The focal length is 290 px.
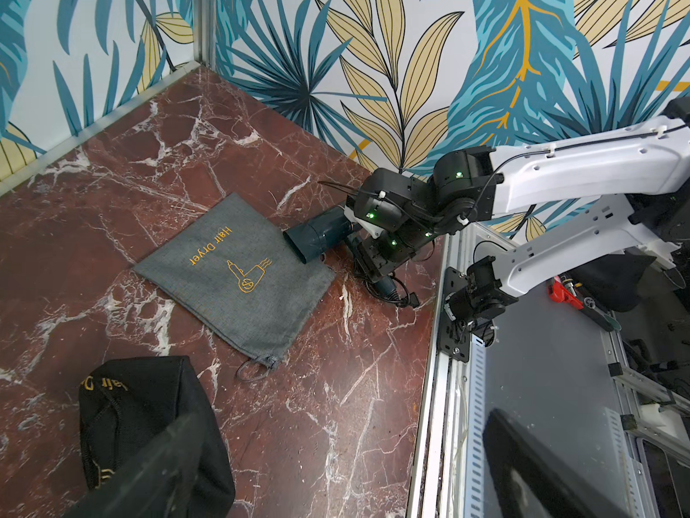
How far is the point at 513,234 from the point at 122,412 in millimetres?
915

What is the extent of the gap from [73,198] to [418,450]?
65.5 centimetres

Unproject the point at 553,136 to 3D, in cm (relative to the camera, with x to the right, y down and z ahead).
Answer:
(44.7, -24.6, 62.4)

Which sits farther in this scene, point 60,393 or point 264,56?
point 264,56

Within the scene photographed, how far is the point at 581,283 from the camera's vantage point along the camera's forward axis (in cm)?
82.3

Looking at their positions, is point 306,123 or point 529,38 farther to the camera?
point 306,123

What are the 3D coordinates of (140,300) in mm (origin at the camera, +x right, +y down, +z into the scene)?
(-294, 56, 414)

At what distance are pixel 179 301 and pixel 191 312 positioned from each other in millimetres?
23

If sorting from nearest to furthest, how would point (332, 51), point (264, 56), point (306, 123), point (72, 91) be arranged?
point (72, 91) → point (332, 51) → point (264, 56) → point (306, 123)

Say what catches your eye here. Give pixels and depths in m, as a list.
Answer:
- grey pouch (238, 277): 0.484 m
- tabletop (40, 270): 0.383 m
- black pouch (143, 412): 0.290 m

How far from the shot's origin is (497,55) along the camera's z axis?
553 millimetres

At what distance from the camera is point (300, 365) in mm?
461

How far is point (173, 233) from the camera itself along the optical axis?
47.8cm

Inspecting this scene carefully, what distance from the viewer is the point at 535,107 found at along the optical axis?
597mm

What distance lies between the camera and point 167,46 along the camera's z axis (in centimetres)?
61.7

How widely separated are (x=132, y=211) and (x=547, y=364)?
0.885m

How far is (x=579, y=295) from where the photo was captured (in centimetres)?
81.4

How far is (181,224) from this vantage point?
0.490 meters
